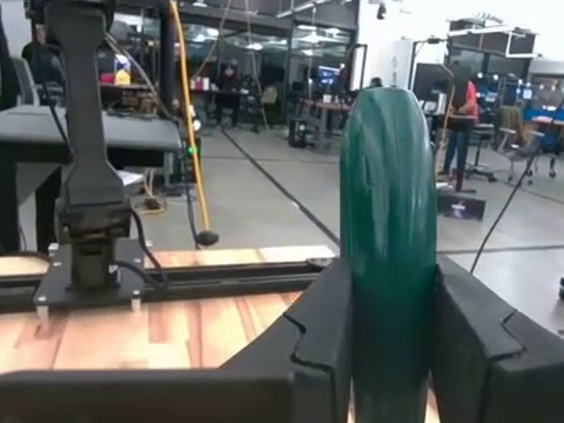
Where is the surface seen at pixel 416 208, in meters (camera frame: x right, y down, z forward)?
(0.029, -0.001, 0.092)

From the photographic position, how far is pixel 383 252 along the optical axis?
0.092 metres

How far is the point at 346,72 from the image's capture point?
19.881 feet

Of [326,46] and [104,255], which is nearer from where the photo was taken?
[104,255]

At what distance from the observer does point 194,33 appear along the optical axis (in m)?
6.275

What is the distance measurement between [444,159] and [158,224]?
298.1 centimetres

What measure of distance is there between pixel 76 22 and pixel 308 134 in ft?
20.451

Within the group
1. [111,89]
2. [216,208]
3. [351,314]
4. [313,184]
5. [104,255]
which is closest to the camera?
[351,314]

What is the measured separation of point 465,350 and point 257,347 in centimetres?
3.3

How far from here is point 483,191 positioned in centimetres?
500.0

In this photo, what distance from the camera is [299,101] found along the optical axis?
6471mm

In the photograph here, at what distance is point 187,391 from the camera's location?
1.39 inches

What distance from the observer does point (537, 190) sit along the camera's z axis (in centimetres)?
546.6

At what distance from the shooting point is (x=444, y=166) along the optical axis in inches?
183.50

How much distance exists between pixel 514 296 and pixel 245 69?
5.013 metres

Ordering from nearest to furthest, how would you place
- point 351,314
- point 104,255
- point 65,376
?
point 65,376 → point 351,314 → point 104,255

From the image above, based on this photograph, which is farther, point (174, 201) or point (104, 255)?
point (174, 201)

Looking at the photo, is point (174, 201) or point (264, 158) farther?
point (264, 158)

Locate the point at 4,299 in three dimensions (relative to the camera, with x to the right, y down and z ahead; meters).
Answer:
(-0.339, 0.108, 0.601)

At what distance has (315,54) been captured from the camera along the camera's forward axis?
6.180m

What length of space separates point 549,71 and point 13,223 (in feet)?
20.729

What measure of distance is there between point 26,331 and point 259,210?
3366 millimetres

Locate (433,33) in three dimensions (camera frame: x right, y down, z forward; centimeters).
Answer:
(199.6, -234.6, 561.9)
